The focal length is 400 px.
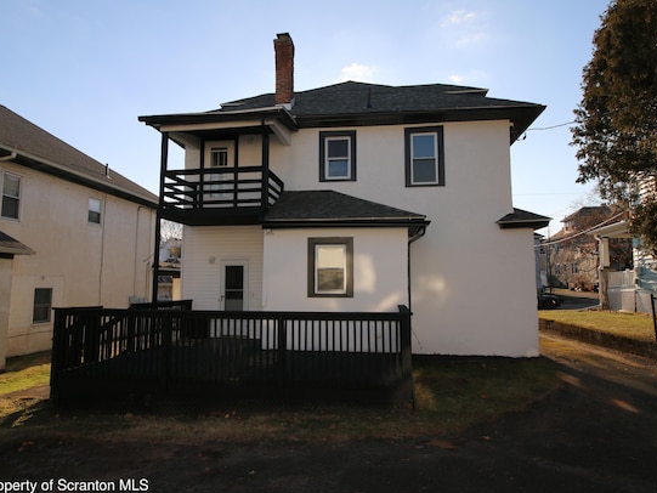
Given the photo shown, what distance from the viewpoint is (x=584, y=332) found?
46.1 feet

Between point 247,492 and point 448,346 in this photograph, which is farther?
point 448,346

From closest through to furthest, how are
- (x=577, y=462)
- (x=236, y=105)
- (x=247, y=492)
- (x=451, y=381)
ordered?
(x=247, y=492) → (x=577, y=462) → (x=451, y=381) → (x=236, y=105)

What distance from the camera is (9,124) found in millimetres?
13736

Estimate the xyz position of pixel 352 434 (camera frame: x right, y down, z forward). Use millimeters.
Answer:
(342, 2662, 5734)

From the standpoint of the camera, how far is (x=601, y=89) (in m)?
10.4

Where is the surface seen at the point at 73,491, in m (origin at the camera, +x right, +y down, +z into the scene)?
(-2.71, 2.60, 4.24)

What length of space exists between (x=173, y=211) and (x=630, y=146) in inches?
481

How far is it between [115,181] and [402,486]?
17.1m

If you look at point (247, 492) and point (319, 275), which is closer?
point (247, 492)

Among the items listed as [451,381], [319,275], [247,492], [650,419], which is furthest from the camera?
[319,275]

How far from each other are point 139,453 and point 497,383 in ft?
22.3

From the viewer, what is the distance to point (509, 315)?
35.8 ft

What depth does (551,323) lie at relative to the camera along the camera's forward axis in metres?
16.8

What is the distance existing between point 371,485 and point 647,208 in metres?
10.7

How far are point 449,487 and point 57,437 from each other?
5350mm

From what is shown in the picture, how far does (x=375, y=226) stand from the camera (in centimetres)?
988

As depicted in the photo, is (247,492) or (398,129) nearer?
(247,492)

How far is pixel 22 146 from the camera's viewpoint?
12394 millimetres

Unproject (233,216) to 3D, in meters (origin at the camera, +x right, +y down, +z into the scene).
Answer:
(-2.51, -0.79, 10.65)

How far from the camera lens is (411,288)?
36.8 feet

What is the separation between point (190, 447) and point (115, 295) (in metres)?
13.6

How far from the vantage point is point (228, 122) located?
10.5 metres
